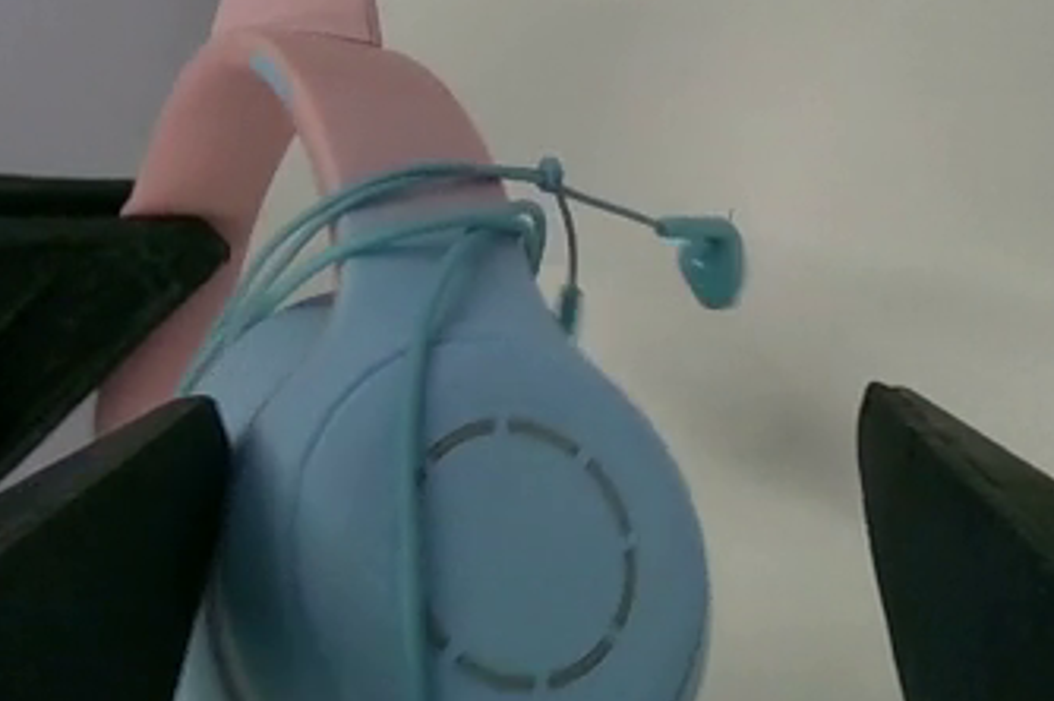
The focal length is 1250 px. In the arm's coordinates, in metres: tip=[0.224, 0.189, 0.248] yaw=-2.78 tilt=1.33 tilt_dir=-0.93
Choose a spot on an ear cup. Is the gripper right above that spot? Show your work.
Ear cup: at (468, 595)
Going straight down, the gripper lands at: (540, 417)
Error right in the picture ≈ 0.003 m
Error up in the picture ≈ -0.020 m
Picture right, in the arm's axes = (cos(yaw), sin(yaw)) = (cos(-2.78), sin(-2.78)) = (-0.935, -0.354)
Picture up, in the arm's axes = (-sin(yaw), cos(yaw)) = (0.354, -0.935)
Move = error right * picture right + error up * picture up = 0.003 * (-0.935, -0.354) + (-0.020) * (0.354, -0.935) = (-0.010, 0.018) m
Target = tip + move = (0.224, 0.189) + (-0.010, 0.018) = (0.214, 0.207) m
Length of the move = sqrt((-0.010)^2 + 0.018^2) = 0.021 m
Lined up (within 0.02 m)? 0.021 >= 0.02, so no
